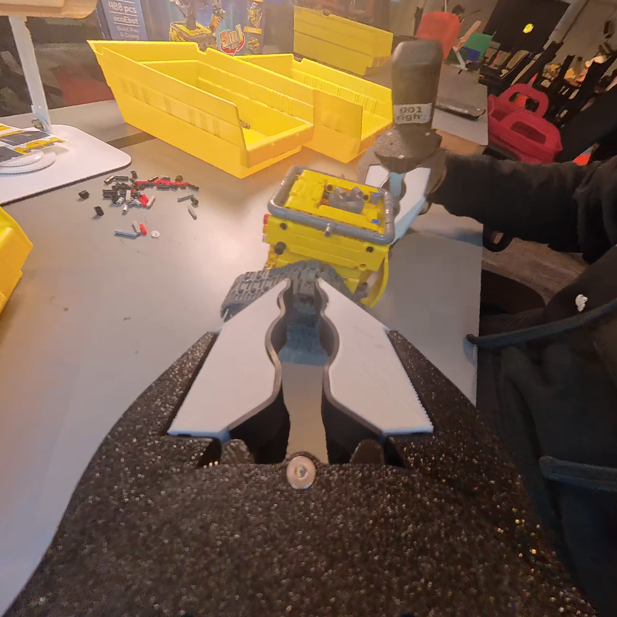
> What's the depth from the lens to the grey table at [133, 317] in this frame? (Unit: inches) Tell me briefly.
The grey table at [133, 317] sits 9.2 in from the camera.
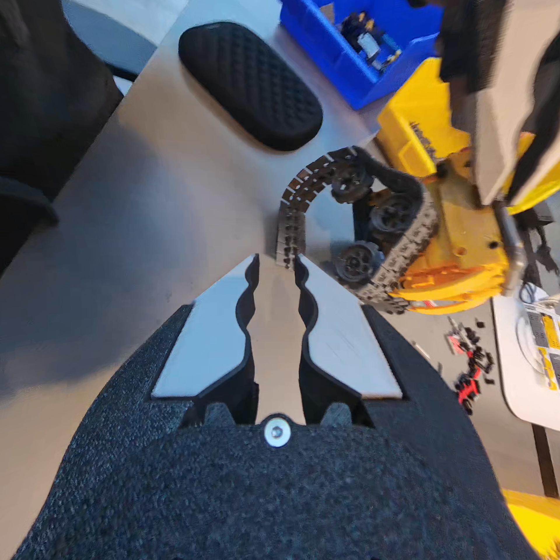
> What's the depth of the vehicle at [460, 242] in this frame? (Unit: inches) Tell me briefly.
The vehicle at [460, 242] sits 6.2 in from the camera.
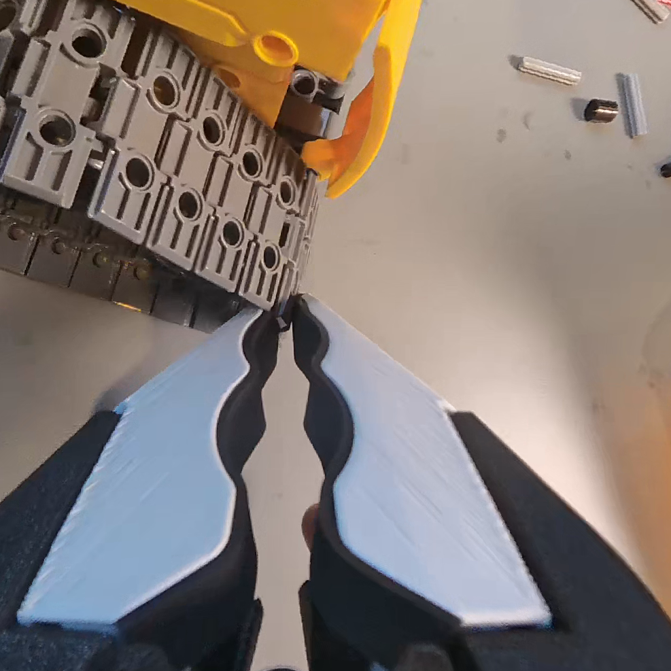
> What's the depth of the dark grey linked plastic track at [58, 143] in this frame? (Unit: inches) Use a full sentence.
The dark grey linked plastic track at [58, 143] sits 3.4 in from the camera.
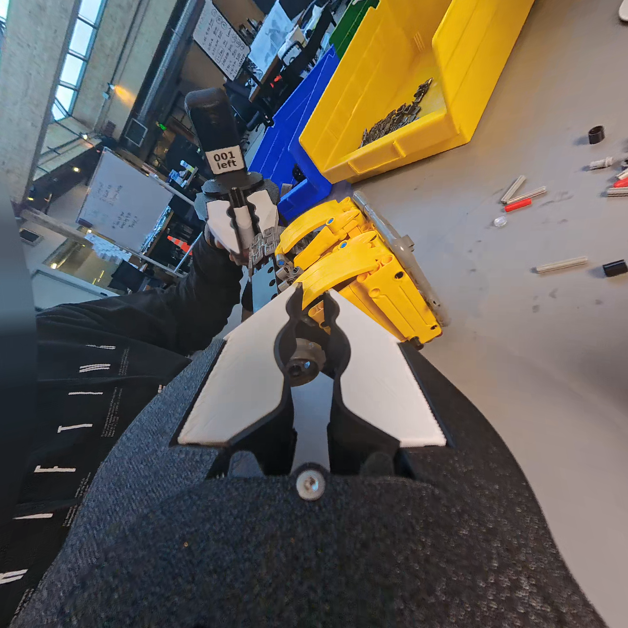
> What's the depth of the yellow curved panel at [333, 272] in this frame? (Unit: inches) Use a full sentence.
The yellow curved panel at [333, 272] sits 5.6 in from the camera.
